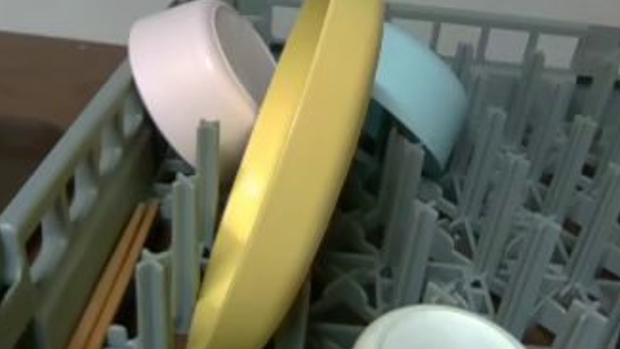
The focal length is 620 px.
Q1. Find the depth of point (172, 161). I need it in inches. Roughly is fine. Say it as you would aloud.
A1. sixteen inches

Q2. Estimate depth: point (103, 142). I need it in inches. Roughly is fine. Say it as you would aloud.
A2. thirteen inches

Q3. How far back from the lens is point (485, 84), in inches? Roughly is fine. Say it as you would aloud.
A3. nineteen inches

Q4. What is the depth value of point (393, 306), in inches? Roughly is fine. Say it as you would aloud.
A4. twelve inches

